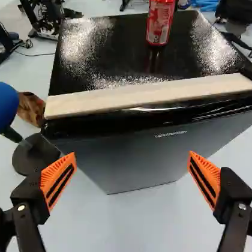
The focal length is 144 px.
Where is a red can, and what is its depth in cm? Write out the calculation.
Pixel: (161, 17)
Opposite edges: (147, 15), (172, 18)
Span in the image = sqrt((172 - 147)^2 + (18 - 15)^2) = 25 px
Physical span: about 5.6 cm
Depth = focal length * physical span / span in the image = 144 * 5.6 / 25 = 32.3 cm
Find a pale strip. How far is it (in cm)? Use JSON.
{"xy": [151, 95], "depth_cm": 28.0}
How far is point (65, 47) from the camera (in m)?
0.372
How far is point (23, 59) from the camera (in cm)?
166.0
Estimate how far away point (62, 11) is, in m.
1.829
